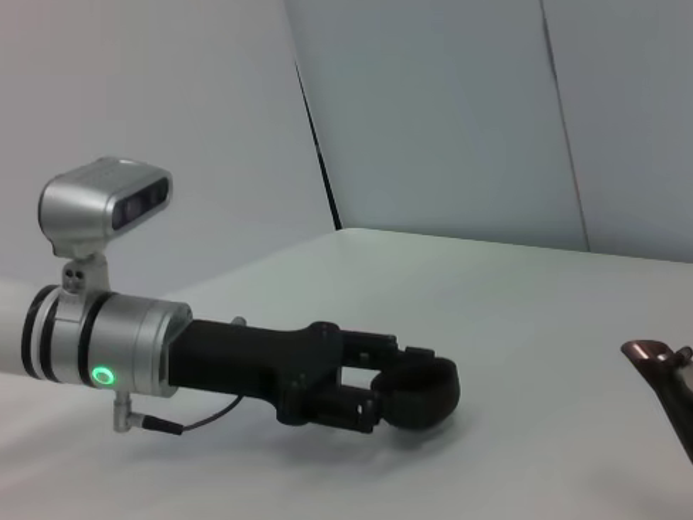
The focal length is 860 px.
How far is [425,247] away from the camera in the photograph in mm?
907

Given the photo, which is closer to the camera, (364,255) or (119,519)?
(119,519)

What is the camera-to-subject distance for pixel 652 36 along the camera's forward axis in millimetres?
628

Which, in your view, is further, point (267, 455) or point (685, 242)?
point (685, 242)

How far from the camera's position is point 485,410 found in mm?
518

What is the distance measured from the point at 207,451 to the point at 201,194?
464mm

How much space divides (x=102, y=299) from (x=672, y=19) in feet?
1.430

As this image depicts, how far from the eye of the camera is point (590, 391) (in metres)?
0.509

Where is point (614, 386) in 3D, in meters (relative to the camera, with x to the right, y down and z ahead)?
(0.158, 0.074, 0.509)

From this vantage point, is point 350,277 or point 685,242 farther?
point 350,277

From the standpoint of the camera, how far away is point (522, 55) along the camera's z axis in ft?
2.424

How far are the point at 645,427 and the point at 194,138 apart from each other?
0.637m

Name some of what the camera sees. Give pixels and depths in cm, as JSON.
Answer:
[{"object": "spout", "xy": [678, 381], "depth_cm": 31.5}]

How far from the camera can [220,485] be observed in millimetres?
506

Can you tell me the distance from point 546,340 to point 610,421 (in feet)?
0.425

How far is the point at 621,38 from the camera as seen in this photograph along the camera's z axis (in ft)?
2.136

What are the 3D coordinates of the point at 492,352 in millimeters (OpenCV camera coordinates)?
(102, 64, 598)

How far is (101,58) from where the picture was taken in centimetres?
88.5
